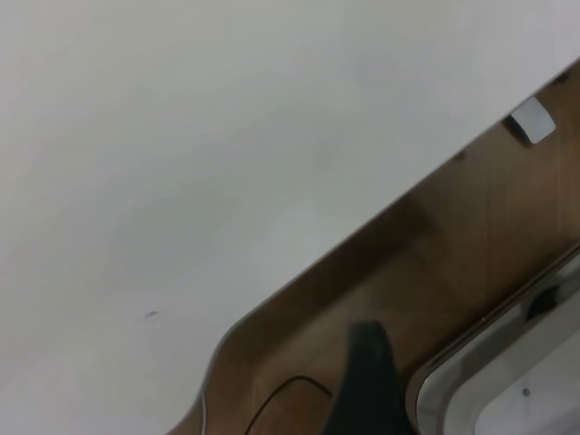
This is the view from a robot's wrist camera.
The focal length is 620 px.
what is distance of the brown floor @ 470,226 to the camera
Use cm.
About 67.4 centimeters.
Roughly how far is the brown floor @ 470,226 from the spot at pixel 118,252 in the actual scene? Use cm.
~43.6 centimeters
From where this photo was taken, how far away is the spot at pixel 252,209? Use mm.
Approximately 358 millimeters.
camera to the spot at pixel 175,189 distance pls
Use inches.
Estimated at 14.2 inches.
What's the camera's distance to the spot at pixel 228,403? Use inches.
24.7 inches, roughly.
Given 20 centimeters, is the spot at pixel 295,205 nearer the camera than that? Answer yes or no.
No.
